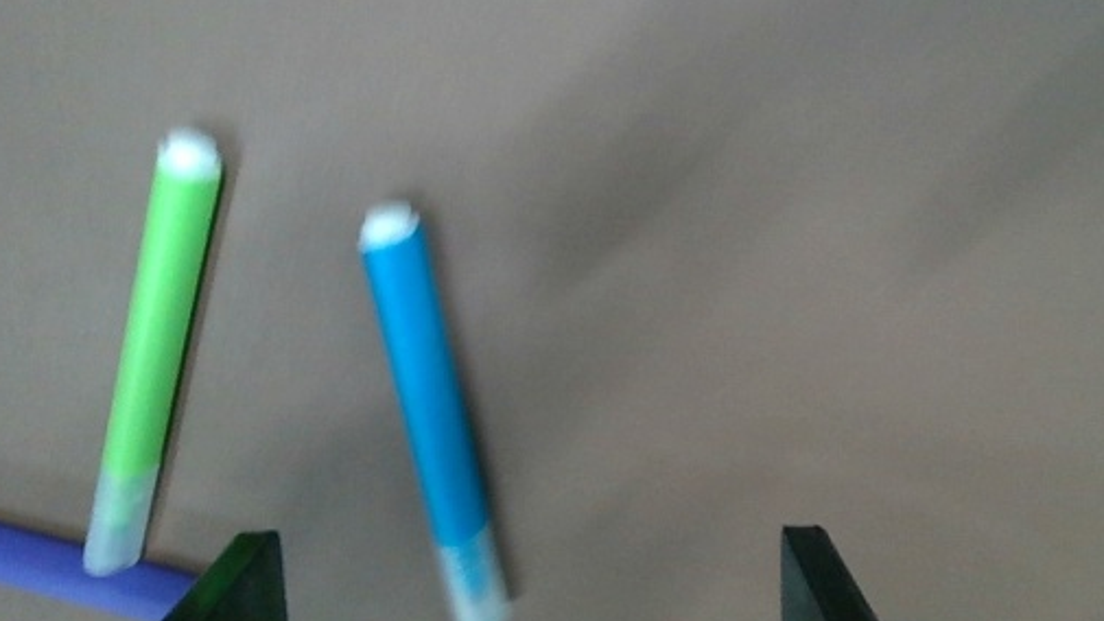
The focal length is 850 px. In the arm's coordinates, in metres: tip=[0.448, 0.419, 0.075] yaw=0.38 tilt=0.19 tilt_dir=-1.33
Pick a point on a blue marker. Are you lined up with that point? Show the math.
Blue marker: at (392, 232)
Where the gripper would land: (554, 369)
Offset right in the image ≈ -0.038 m
Offset up in the image ≈ 0.044 m
Image right, in the arm's axes = (cos(yaw), sin(yaw)) = (cos(0.38), sin(0.38)) = (0.929, 0.371)
Image up, in the arm's axes = (-sin(yaw), cos(yaw)) = (-0.371, 0.929)
Move = offset right * image right + offset up * image up = -0.038 * (0.929, 0.371) + 0.044 * (-0.371, 0.929) = (-0.052, 0.027) m
Target = tip + move = (0.448, 0.419) + (-0.052, 0.027) = (0.396, 0.446) m
Distance to move = sqrt((-0.052)^2 + 0.027^2) = 0.059 m
Lined up (within 0.02 m)? 0.059 >= 0.02, so no
